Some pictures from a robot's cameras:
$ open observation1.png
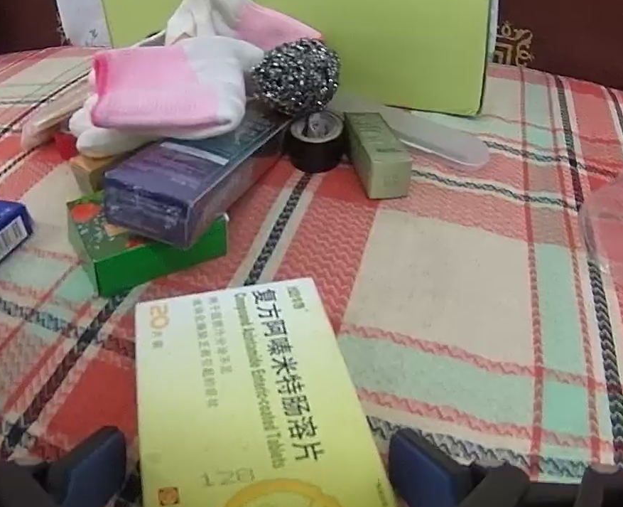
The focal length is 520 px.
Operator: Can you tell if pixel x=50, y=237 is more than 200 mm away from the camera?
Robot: Yes.
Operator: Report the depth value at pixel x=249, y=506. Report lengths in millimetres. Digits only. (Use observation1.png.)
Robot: 119
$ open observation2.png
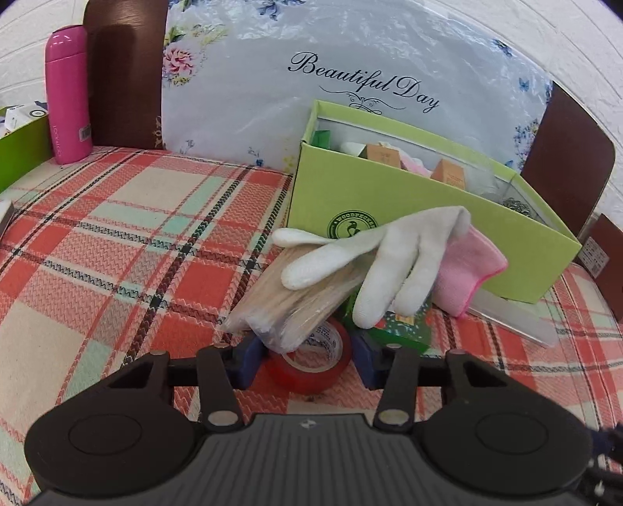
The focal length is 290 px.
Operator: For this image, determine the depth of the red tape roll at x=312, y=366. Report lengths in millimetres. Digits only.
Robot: 144
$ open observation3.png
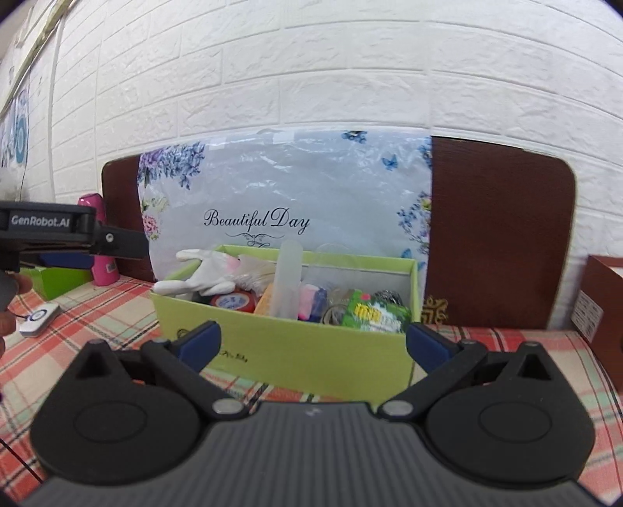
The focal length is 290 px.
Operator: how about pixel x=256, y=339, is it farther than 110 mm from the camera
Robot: Yes.
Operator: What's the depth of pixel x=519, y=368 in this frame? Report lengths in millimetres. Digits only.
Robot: 64
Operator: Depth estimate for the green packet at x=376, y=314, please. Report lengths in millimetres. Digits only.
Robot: 253
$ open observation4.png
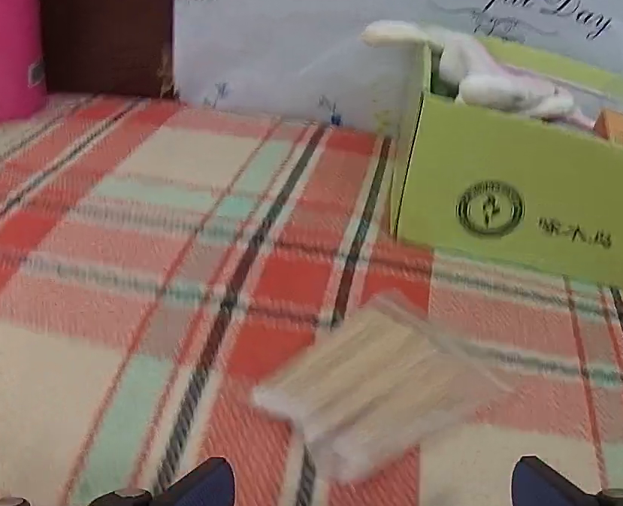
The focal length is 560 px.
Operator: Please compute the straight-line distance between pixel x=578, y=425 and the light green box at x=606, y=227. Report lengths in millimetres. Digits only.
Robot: 115
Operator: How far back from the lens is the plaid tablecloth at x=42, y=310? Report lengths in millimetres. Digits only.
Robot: 241
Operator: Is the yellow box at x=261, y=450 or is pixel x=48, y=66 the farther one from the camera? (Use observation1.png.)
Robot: pixel x=48, y=66
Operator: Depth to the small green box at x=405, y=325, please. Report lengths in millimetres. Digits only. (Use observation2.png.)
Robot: 168
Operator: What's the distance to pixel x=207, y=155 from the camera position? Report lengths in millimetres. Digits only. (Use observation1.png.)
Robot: 225
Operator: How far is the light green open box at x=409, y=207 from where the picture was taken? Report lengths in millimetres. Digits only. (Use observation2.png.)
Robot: 184
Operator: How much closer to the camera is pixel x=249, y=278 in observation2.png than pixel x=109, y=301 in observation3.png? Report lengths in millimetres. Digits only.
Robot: 237
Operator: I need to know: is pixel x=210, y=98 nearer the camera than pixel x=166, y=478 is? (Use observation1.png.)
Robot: No.
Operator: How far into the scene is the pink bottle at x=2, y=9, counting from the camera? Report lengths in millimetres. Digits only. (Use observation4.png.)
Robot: 366
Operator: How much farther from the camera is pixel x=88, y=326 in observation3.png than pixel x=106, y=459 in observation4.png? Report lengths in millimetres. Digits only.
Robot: 161
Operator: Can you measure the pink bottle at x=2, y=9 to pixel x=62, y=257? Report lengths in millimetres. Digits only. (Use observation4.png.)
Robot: 251
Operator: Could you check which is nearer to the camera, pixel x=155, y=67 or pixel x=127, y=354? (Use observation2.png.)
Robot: pixel x=127, y=354
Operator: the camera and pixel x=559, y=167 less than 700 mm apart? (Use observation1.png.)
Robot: Yes.
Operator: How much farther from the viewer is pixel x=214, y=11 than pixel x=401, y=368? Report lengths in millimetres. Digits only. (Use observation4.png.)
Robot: 183
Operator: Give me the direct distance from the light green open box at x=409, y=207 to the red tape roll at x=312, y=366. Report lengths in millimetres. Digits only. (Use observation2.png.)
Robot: 120
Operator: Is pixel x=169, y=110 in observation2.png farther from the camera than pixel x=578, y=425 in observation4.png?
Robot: Yes.
